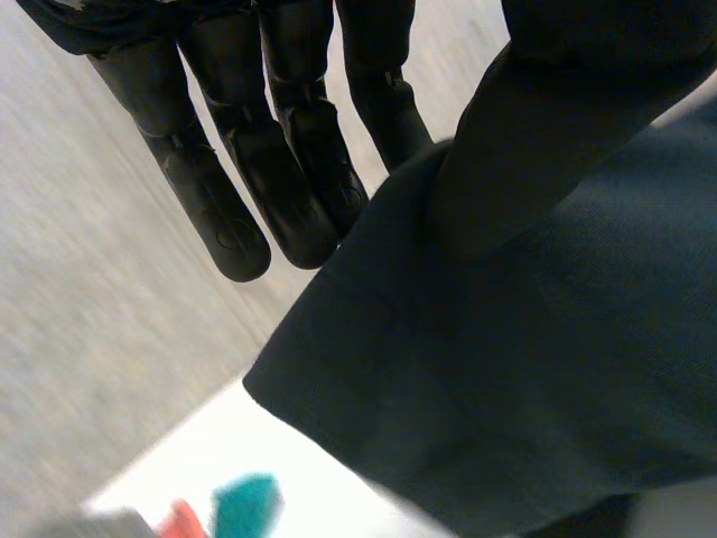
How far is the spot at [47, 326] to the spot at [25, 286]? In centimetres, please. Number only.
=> 5.4
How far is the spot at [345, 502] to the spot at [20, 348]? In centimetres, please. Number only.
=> 44.9
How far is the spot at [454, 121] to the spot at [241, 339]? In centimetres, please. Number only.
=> 57.2
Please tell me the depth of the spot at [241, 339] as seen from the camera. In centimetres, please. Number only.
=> 64.4
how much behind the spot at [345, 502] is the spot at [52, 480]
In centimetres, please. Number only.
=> 22.6
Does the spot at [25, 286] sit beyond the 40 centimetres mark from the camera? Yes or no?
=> yes
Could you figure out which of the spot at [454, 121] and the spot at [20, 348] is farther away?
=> spot at [454, 121]
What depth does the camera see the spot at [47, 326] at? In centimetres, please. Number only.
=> 52.6
